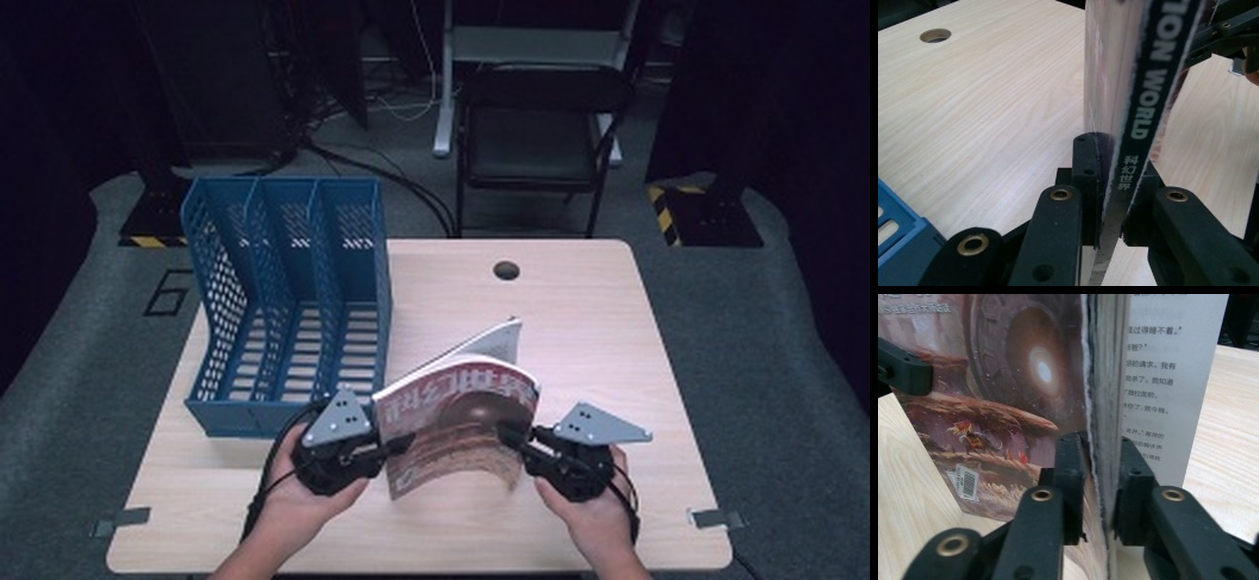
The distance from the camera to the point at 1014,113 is 33.0 centimetres.
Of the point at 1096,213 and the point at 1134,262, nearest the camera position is the point at 1096,213.
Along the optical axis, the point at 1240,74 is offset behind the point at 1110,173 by 33.3 centimetres.
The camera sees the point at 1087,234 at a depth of 8.4 centimetres.
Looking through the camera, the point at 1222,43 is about 16.4 centimetres away.
